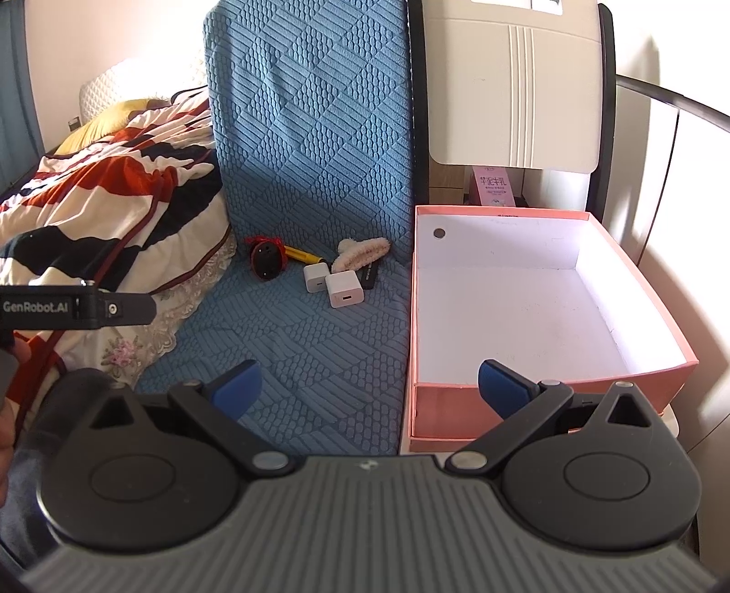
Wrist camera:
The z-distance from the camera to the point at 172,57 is 47 inches.
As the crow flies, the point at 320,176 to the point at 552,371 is 18 inches.
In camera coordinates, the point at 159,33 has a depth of 45 inches.
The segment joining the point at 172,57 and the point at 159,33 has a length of 8 inches.
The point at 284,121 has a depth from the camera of 20 inches.
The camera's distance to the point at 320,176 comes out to 22 inches.
